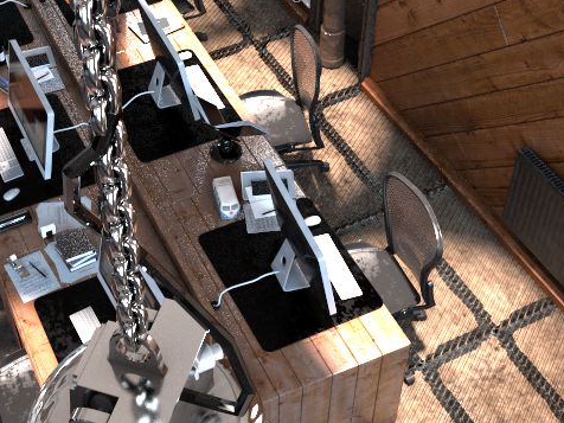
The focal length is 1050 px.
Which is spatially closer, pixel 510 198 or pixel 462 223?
pixel 510 198

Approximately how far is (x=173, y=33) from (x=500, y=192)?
2.33 m

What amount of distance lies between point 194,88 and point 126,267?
5.83 meters

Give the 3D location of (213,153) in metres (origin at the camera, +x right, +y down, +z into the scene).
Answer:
(-0.40, -0.34, 6.09)

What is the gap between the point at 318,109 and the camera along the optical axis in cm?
750

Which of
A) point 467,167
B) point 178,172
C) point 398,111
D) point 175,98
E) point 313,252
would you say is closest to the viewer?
point 313,252

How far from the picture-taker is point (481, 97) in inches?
252

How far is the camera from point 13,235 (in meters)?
5.67

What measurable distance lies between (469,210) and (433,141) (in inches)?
21.8

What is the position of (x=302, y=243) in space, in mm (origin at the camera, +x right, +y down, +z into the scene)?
(96, 151, 5028)

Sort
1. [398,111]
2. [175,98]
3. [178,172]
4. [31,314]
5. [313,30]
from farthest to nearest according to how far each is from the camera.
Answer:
[313,30] → [398,111] → [175,98] → [178,172] → [31,314]

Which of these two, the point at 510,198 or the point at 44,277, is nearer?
the point at 44,277

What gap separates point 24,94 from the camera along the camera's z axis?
5.87 metres

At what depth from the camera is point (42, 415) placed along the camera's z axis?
872mm

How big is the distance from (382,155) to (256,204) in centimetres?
161

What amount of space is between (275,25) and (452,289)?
2764 millimetres

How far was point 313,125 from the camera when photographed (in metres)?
6.47

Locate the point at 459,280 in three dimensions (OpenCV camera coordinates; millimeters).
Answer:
(1068, 414, 6494)

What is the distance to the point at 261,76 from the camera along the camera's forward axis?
7724mm

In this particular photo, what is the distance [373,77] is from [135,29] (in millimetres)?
1782

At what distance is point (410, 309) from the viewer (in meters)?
5.80

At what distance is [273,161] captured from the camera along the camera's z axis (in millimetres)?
6095

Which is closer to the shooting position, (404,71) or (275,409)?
(275,409)
